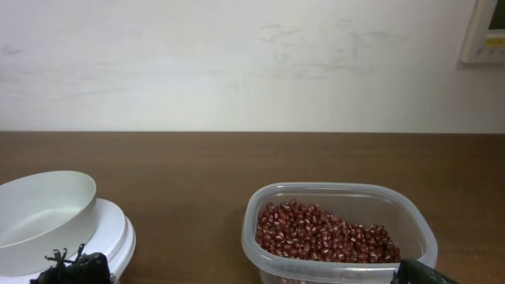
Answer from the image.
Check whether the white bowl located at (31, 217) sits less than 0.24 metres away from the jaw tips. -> no
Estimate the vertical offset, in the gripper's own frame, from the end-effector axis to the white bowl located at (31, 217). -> 0.118 metres down
